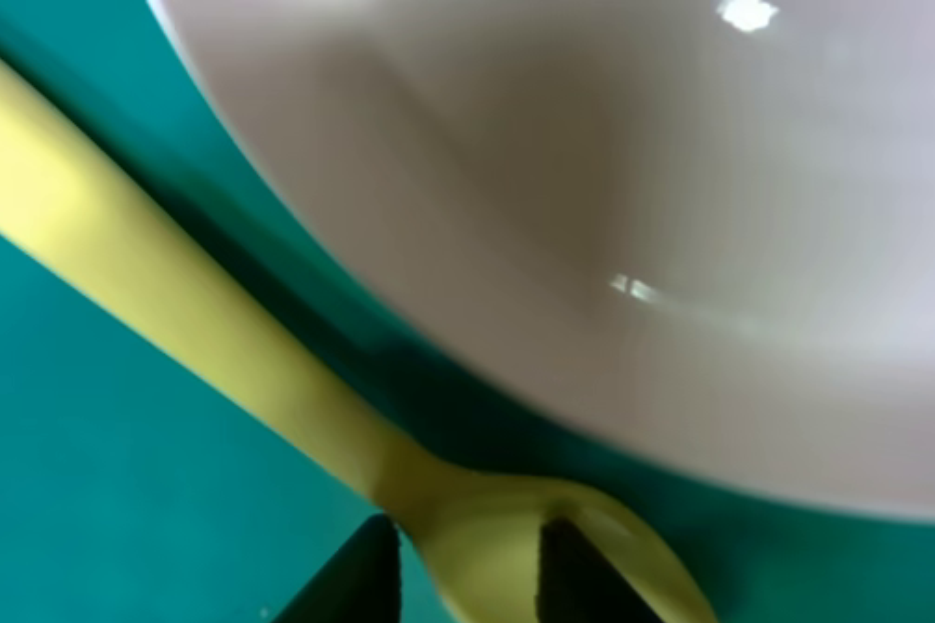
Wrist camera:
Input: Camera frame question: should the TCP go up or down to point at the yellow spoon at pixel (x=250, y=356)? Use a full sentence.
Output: In the gripper's camera frame, the direction toward the yellow spoon at pixel (x=250, y=356) is up.
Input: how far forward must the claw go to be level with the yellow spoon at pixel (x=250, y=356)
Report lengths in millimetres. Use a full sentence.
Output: The remaining forward travel before the fingers are even with the yellow spoon at pixel (x=250, y=356) is 12mm.
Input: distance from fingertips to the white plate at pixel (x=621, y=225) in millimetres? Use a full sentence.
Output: Measured at the fingertips, my distance to the white plate at pixel (x=621, y=225) is 55mm.
